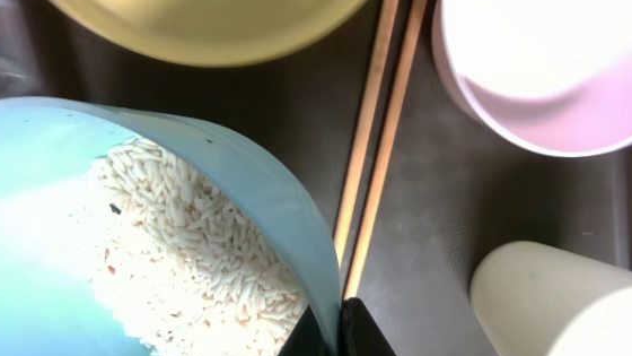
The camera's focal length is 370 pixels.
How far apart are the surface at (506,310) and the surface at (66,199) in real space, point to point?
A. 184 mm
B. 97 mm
A
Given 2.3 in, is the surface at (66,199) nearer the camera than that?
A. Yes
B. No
B
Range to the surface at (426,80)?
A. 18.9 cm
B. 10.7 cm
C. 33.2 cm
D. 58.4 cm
A
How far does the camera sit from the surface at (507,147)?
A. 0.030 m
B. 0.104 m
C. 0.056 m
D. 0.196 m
D
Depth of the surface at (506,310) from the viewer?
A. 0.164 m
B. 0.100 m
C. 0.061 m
A
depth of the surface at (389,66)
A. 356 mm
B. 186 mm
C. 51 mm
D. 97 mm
B
